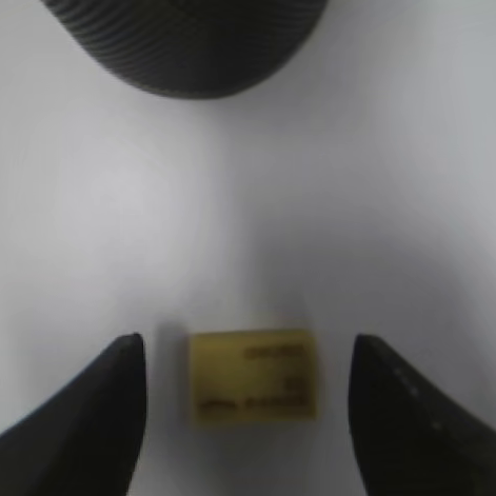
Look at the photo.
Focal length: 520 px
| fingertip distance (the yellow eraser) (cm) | 1.9 |
